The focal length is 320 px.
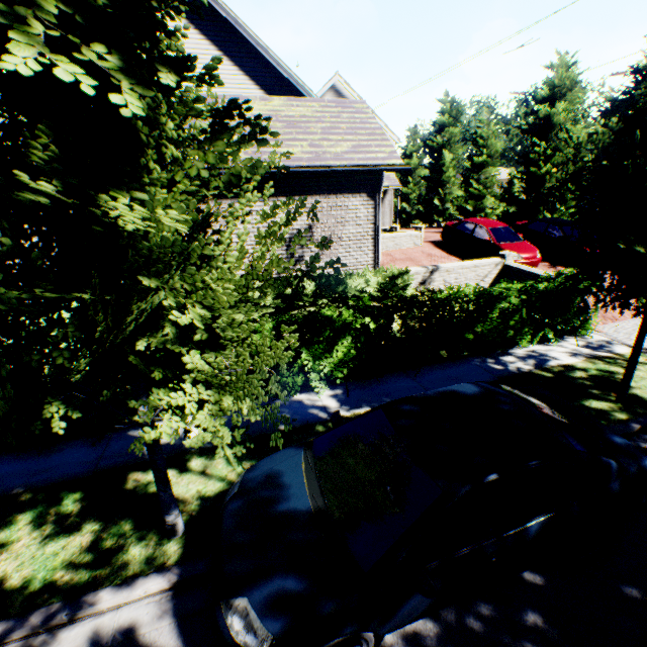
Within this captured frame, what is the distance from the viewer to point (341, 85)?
24.4 metres

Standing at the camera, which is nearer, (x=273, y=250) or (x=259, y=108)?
(x=273, y=250)

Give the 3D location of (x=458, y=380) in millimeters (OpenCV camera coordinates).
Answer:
(3041, 1287, 7289)

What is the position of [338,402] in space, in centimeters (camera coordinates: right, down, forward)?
(30, 164, 670)

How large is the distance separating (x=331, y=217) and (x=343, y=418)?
245 inches

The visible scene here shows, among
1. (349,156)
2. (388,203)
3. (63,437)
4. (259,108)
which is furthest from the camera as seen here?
(388,203)

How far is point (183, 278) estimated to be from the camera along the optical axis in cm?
264

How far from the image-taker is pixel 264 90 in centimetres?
1466

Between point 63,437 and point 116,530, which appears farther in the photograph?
point 63,437

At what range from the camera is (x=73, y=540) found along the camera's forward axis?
413cm

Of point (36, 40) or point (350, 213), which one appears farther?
point (350, 213)

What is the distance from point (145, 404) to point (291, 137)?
30.5ft

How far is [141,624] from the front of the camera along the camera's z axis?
3359 millimetres

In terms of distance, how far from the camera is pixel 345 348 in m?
6.93

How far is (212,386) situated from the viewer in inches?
124

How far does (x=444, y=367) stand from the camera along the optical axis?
788 centimetres

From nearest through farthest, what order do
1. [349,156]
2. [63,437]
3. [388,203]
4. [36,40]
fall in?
[36,40] < [63,437] < [349,156] < [388,203]

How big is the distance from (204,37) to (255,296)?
1535cm

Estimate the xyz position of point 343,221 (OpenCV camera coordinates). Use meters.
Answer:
(0.61, -3.16, 10.05)

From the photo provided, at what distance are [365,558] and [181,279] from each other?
283cm

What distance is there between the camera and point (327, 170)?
9008 millimetres

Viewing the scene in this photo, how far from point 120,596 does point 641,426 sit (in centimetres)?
812

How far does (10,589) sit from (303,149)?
10.3 meters
